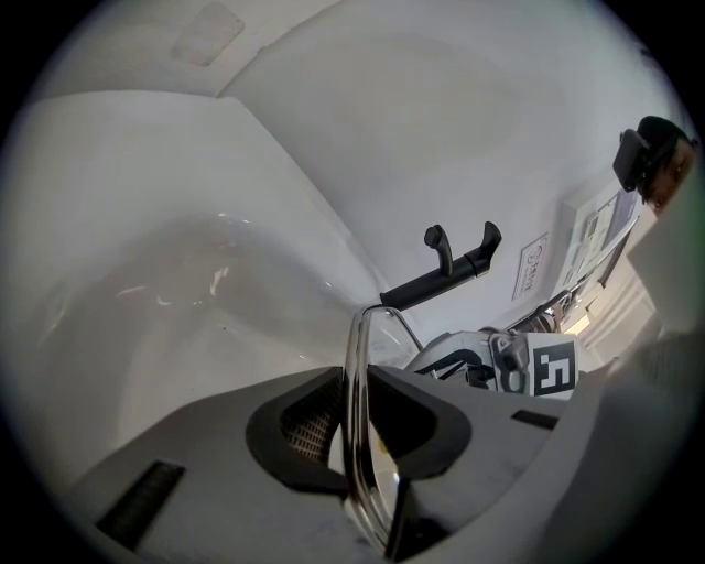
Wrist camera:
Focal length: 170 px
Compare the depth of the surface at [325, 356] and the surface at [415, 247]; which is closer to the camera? surface at [325, 356]
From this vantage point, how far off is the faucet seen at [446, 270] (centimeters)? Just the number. 23.5
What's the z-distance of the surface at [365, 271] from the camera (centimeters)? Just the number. 26.9
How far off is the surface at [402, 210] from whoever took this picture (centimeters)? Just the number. 26.1
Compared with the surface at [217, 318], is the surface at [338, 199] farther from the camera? yes
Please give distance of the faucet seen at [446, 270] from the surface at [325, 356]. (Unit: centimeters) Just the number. 22.7
